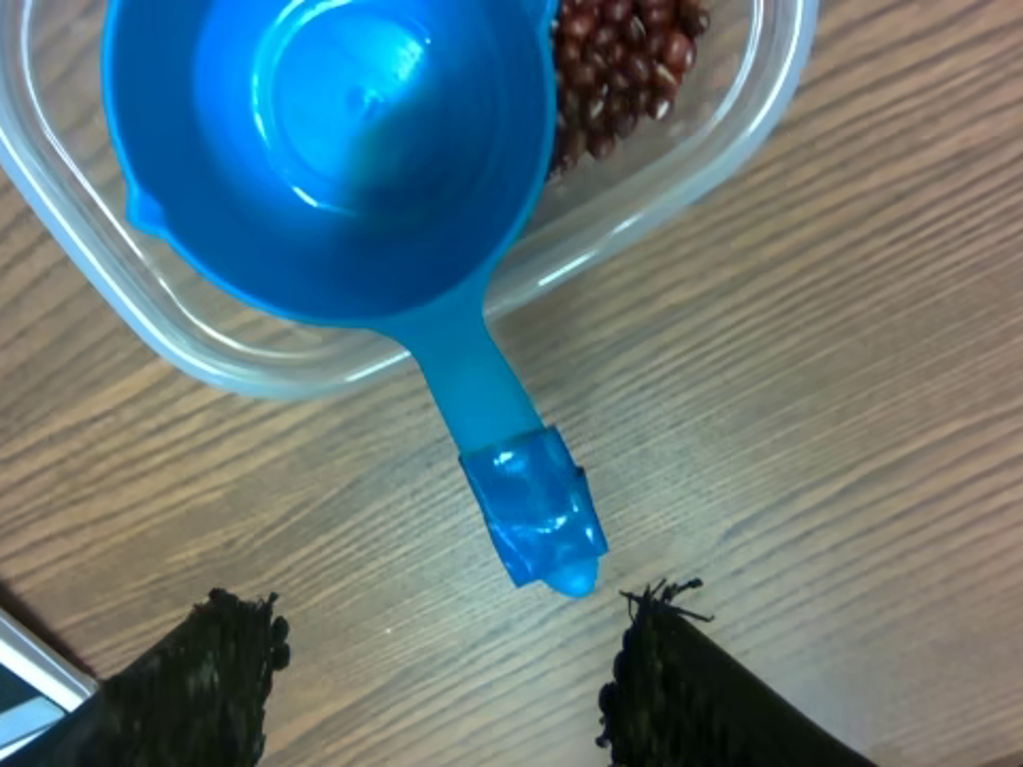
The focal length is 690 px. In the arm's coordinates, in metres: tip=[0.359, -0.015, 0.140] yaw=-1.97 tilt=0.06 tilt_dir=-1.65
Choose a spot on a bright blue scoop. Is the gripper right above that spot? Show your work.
Bright blue scoop: pixel (333, 124)
Spot straight below the gripper: (436, 411)
Gap right in the picture ≈ -0.024 m
Gap up in the picture ≈ 0.059 m
Picture right, in the arm's axes = (cos(yaw), sin(yaw)) = (cos(-1.97), sin(-1.97)) = (-0.389, -0.921)
Picture up, in the arm's axes = (-sin(yaw), cos(yaw)) = (0.921, -0.389)
Move = gap right * picture right + gap up * picture up = -0.024 * (-0.389, -0.921) + 0.059 * (0.921, -0.389) = (0.064, -0.001) m
Goal = tip + move = (0.359, -0.015) + (0.064, -0.001) = (0.423, -0.016) m
Length of the move = sqrt(0.064^2 + (-0.001)^2) = 0.064 m
Lined up (within 0.02 m)? 0.064 >= 0.02, so no
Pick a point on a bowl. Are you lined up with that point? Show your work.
Bowl: pixel (152, 278)
Spot straight below the gripper: (436, 411)
Gap right in the picture ≈ -0.064 m
Gap up in the picture ≈ 0.028 m
Picture right, in the arm's axes = (cos(yaw), sin(yaw)) = (cos(-1.97), sin(-1.97)) = (-0.389, -0.921)
Picture up, in the arm's axes = (-sin(yaw), cos(yaw)) = (0.921, -0.389)
Move = gap right * picture right + gap up * picture up = -0.064 * (-0.389, -0.921) + 0.028 * (0.921, -0.389) = (0.051, 0.048) m
Goal = tip + move = (0.359, -0.015) + (0.051, 0.048) = (0.410, 0.033) m
Length of the move = sqrt(0.051^2 + 0.048^2) = 0.070 m
Lined up (within 0.02 m)? 0.070 >= 0.02, so no
